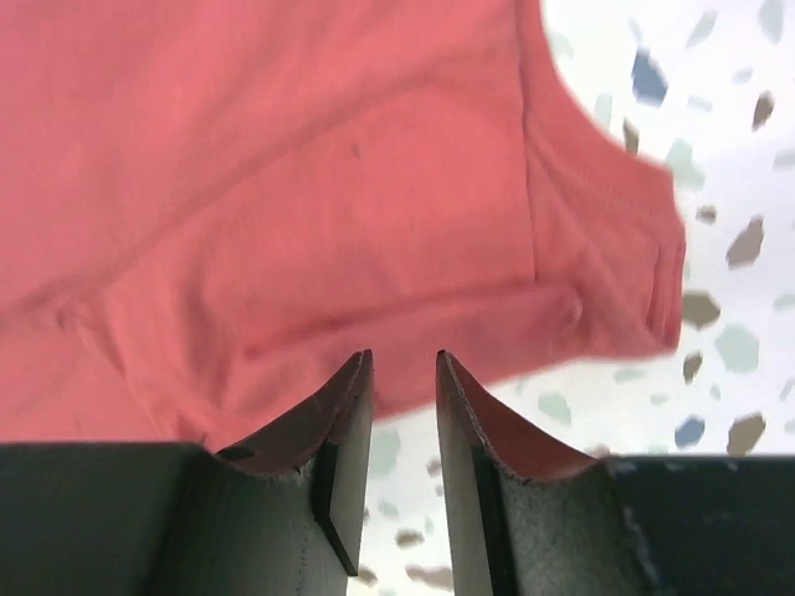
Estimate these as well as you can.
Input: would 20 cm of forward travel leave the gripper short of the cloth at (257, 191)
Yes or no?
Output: no
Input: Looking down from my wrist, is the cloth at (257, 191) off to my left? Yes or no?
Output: yes
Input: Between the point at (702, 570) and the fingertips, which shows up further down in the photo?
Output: the point at (702, 570)
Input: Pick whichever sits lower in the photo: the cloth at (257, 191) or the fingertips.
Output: the fingertips
